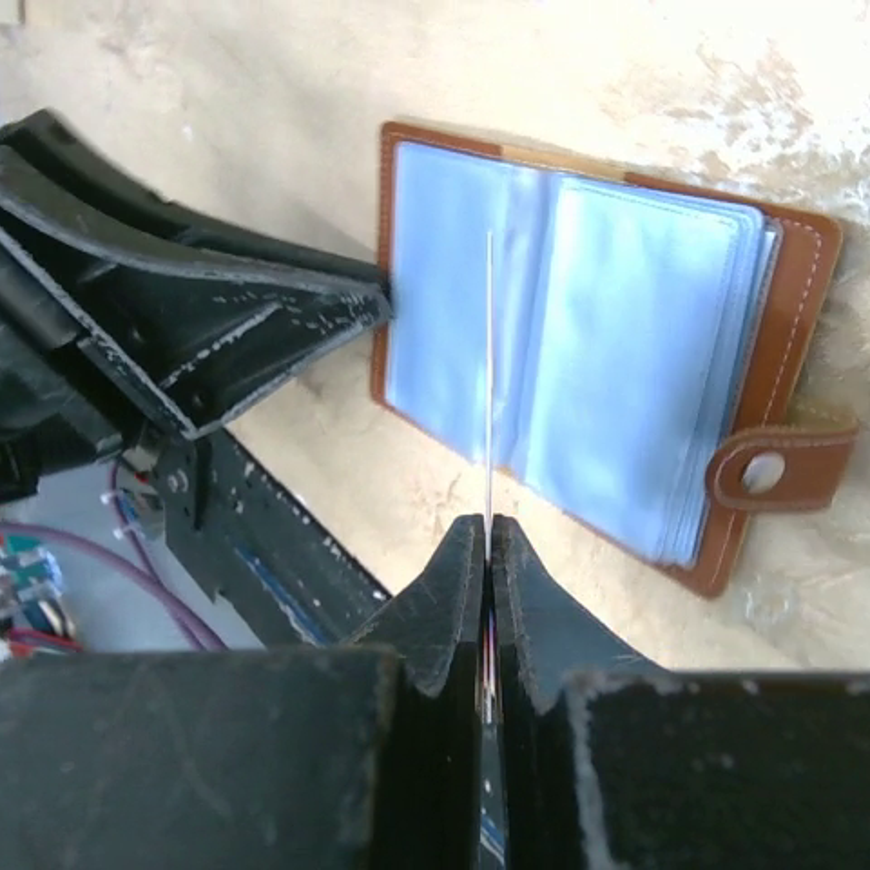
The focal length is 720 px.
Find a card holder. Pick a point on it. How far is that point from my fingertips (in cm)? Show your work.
Where the fingertips would meet: pixel (489, 532), depth ≈ 14.9 cm
Card holder: pixel (657, 303), depth ≈ 17.9 cm
Ahead = object depth - fingertip depth = 17.9 - 14.9 = 3.0 cm
Right of the fingertips ≈ 4.2 cm
Down from the fingertips ≈ -5.4 cm
Straight-line distance = √(ahead² + right² + down²) = √(3.0² + 4.2² + (-5.4)²) = 7.5 cm
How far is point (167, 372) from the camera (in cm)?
23.7
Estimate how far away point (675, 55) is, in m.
0.17
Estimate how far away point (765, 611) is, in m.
0.20
